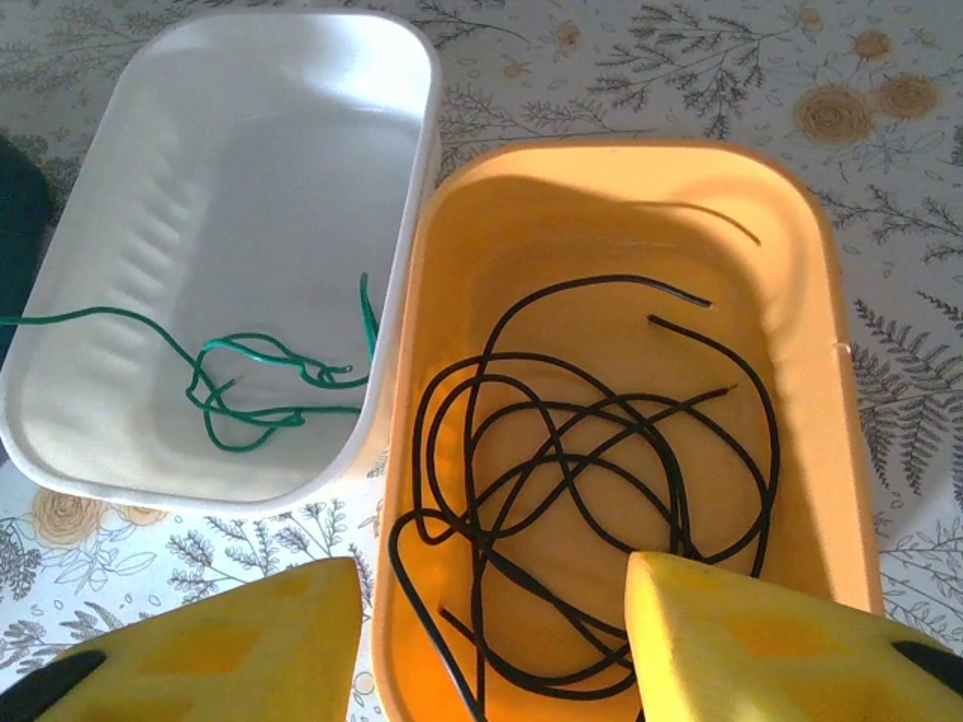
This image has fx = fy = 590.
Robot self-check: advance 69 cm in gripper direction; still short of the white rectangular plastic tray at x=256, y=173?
Nope
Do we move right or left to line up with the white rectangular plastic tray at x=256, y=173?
Left
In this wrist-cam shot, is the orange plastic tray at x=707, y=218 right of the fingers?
Yep
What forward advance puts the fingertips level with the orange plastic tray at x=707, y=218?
~20.6 cm
